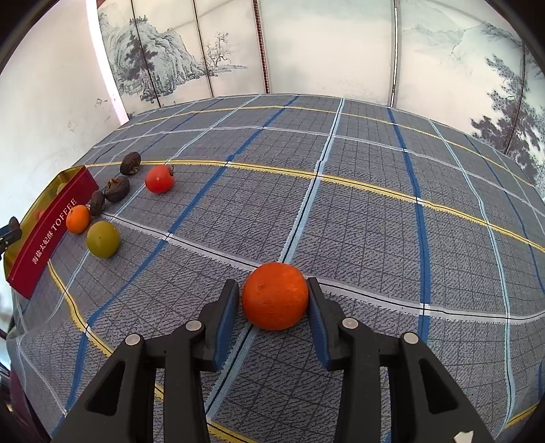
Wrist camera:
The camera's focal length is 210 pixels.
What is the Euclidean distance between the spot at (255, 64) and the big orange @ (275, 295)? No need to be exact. The spot at (255, 64) and the big orange @ (275, 295) sit about 929 millimeters from each other.
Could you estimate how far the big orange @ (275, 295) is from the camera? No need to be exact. The big orange @ (275, 295) lies at roughly 94 millimeters from the camera.
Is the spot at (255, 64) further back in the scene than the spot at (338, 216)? yes
